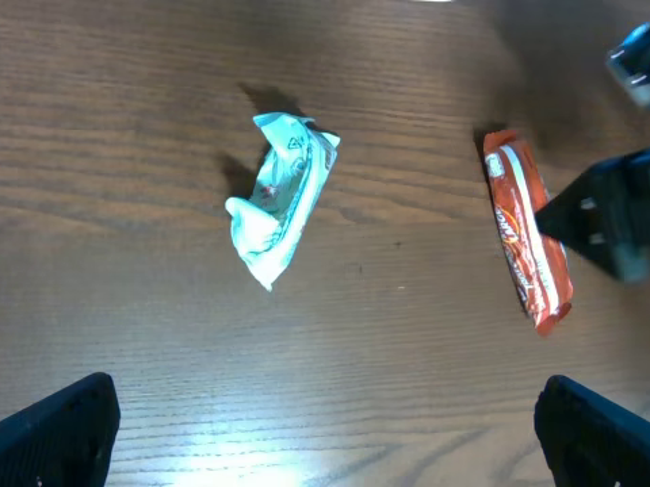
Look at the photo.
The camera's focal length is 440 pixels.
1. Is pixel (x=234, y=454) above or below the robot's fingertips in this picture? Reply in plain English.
Pixel (x=234, y=454) appears below the robot's fingertips in the picture.
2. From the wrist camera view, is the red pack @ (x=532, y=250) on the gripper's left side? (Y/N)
N
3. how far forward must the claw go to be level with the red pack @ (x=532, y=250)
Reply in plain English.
The fingertips would come level with the red pack @ (x=532, y=250) after a forward move of 262 mm.
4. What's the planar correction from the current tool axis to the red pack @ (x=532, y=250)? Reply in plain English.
Aligning the claw with the red pack @ (x=532, y=250) in the gripper's frame takes 177 mm right and 97 mm down.
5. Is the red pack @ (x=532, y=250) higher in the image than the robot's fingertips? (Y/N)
Y.
